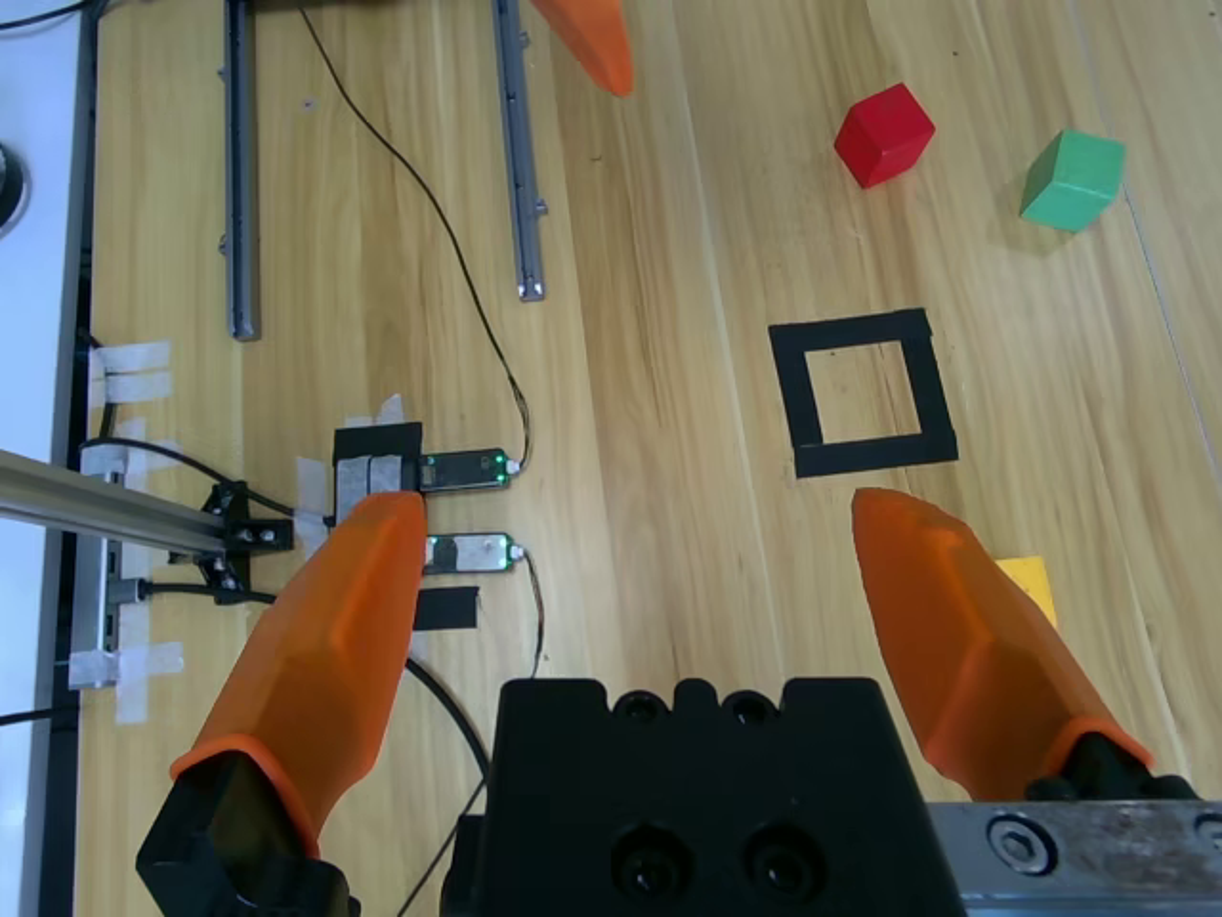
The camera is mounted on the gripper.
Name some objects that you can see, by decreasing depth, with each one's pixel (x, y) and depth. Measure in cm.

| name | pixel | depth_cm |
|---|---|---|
| metal rail | [527, 207] | 49.1 |
| metal rail | [239, 245] | 49.1 |
| black square tape frame | [936, 442] | 46.5 |
| red cube | [884, 134] | 46.5 |
| green cube | [1079, 174] | 45.7 |
| yellow cube | [1030, 574] | 40.8 |
| metal rail | [63, 499] | 29.9 |

